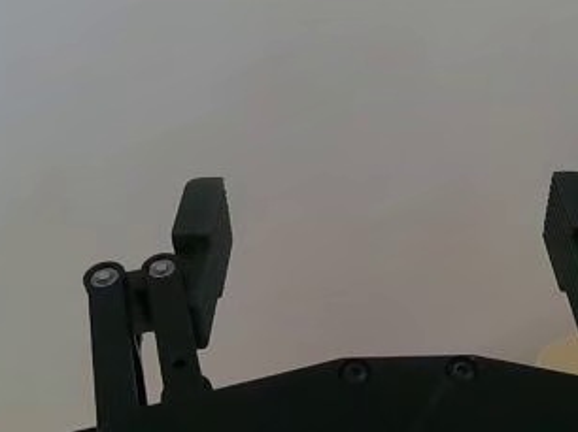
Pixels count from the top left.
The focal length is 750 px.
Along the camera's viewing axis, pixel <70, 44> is 428 millimeters out.
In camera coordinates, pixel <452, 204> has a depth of 570 millimeters.
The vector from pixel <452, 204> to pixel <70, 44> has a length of 301 millimeters.
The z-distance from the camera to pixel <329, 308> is 543 millimeters.
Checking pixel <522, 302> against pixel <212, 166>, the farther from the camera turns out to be pixel <522, 302>.
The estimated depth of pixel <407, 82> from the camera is 525 millimeters.
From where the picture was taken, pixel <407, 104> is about 532 millimeters away.
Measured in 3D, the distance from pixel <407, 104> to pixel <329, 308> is 157 millimeters.
